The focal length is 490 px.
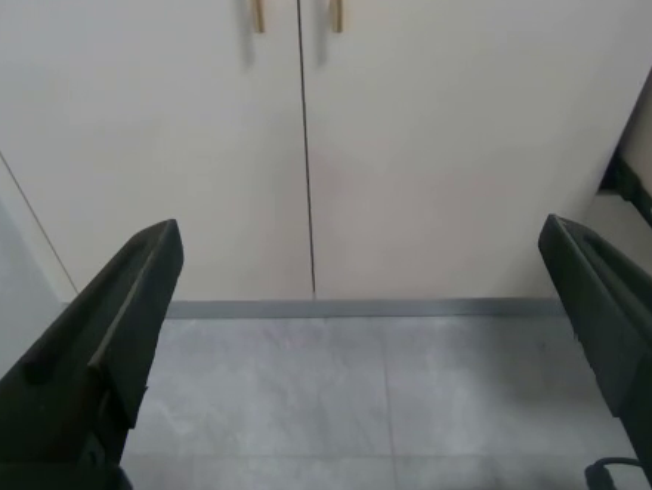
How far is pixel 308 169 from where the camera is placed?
66.9cm

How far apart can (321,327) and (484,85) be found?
0.542 m

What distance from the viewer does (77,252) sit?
76.4cm

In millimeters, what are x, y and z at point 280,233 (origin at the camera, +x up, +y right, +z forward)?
(18, -71, 747)

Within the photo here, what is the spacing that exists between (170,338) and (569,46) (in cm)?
79.9

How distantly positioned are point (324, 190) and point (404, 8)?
258 mm

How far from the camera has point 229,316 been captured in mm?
961

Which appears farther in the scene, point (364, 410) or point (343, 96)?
point (364, 410)

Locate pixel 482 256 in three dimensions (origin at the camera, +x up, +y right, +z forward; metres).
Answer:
(-0.019, 0.254, 0.787)

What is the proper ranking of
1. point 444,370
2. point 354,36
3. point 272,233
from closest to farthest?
point 354,36, point 272,233, point 444,370

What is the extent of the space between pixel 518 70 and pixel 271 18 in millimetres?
295

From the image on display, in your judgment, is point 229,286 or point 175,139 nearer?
point 175,139

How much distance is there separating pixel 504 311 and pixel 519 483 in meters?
0.327

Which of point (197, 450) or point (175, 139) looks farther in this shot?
point (197, 450)

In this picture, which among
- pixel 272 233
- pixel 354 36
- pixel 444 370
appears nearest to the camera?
pixel 354 36

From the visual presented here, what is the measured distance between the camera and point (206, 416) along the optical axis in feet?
2.662

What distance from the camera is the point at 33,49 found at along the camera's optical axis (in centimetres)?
55.2

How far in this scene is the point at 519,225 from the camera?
0.744 m

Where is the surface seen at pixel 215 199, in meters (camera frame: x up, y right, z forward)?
(0.066, -0.160, 0.699)

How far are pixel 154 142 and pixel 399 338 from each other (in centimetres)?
56.3

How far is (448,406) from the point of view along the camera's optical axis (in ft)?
2.714

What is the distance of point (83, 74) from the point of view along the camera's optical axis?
573 mm

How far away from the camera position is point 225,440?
78.3 cm
